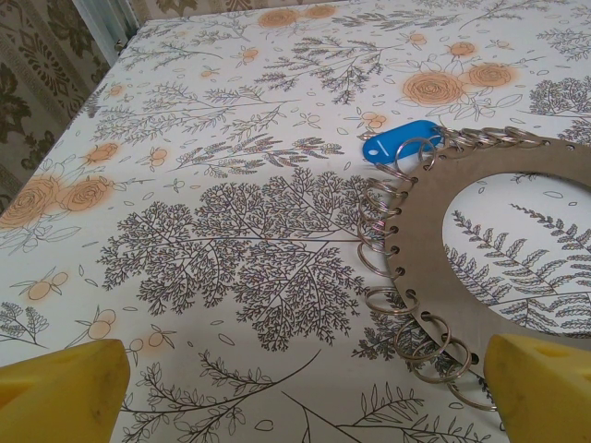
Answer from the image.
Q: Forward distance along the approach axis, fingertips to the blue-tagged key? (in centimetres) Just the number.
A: 14.0
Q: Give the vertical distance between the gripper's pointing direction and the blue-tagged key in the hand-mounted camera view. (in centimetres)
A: up 1.9
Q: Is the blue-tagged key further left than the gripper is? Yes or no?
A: no
